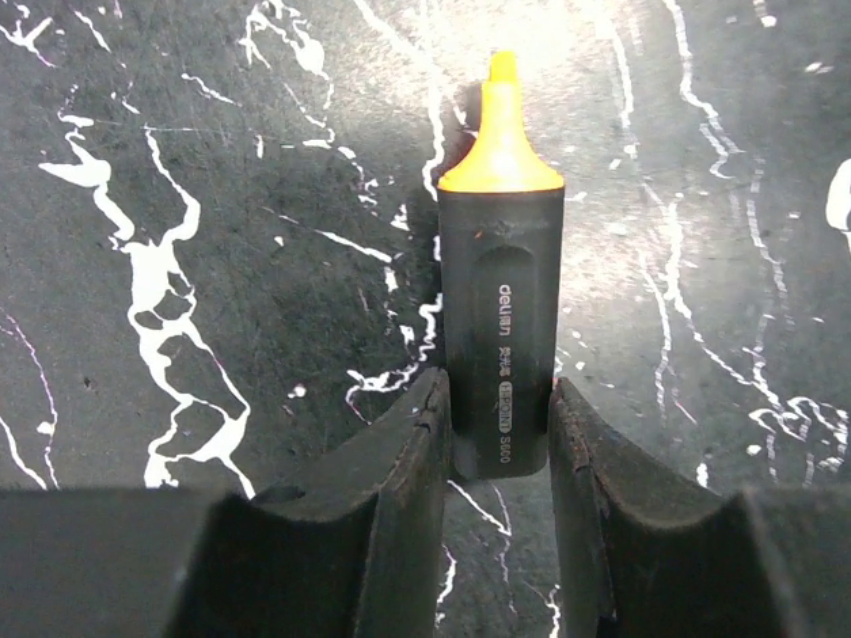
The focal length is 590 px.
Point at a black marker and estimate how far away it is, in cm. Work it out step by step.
Pixel: (500, 312)
Opposite edges: (500, 52), (500, 477)
Span in pixels = 477 - 52 = 425 px
Real span ~ 9.8 cm
Depth = focal length * real span / span in pixels = 590 * 9.8 / 425 = 13.6 cm
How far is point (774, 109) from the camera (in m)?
0.155
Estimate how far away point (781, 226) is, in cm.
16.4
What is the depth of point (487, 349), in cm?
13.3
